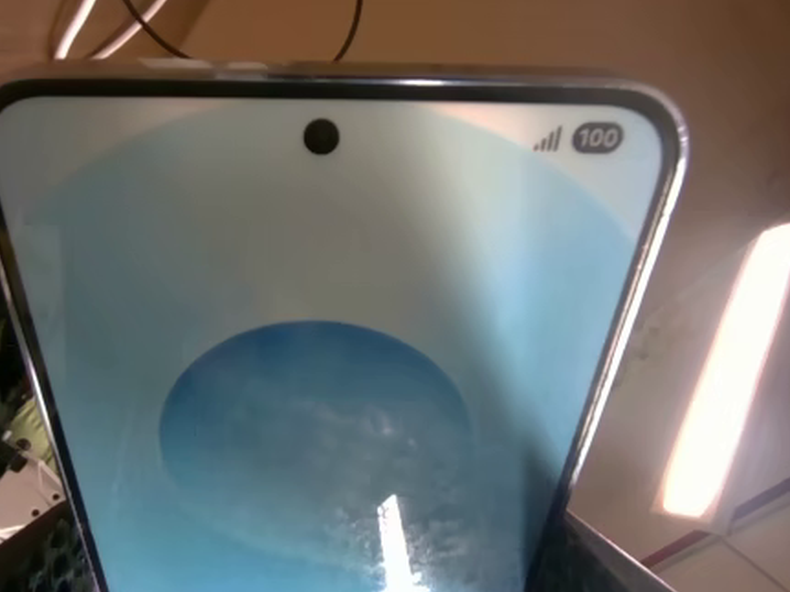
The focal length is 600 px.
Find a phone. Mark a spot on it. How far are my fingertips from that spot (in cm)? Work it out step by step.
Where the fingertips would meet: pixel (306, 533), depth ≈ 9.5 cm
Phone: pixel (325, 253), depth ≈ 6.4 cm
Ahead = object depth - fingertip depth = 6.4 - 9.5 = -3.1 cm
Right of the fingertips ≈ 0.2 cm
Down from the fingertips ≈ -4.1 cm
Total distance = √(ahead² + right² + down²) = √((-3.1)² + 0.2² + (-4.1)²) = 5.1 cm
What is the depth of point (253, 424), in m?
0.075
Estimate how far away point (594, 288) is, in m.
0.065
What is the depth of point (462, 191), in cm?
6.1
